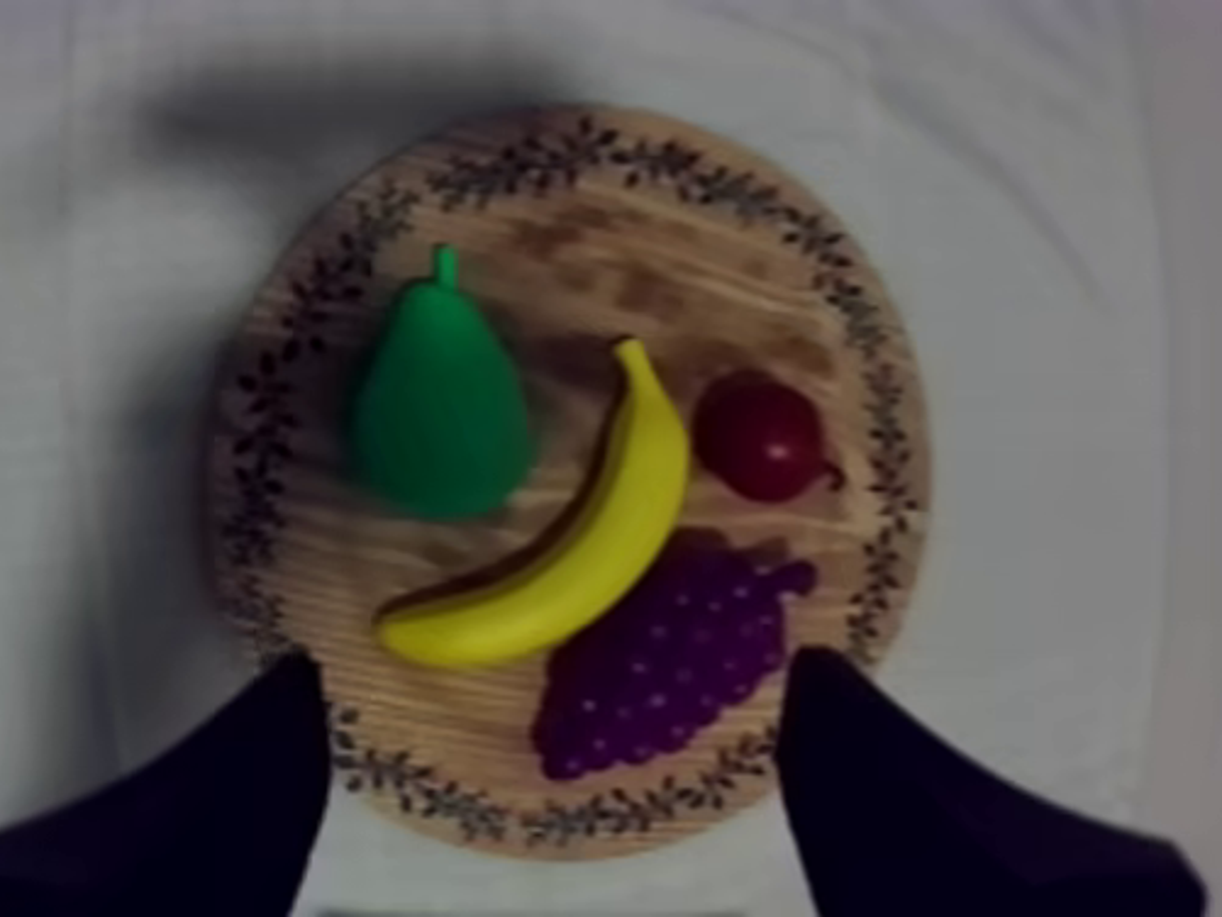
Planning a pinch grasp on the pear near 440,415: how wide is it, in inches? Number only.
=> 2.2
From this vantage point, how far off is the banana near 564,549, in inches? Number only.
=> 13.5
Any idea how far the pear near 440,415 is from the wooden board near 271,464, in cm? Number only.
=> 6.9
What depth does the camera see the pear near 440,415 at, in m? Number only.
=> 0.307
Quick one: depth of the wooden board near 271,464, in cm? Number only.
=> 32.6
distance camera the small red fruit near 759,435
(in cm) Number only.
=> 35.2
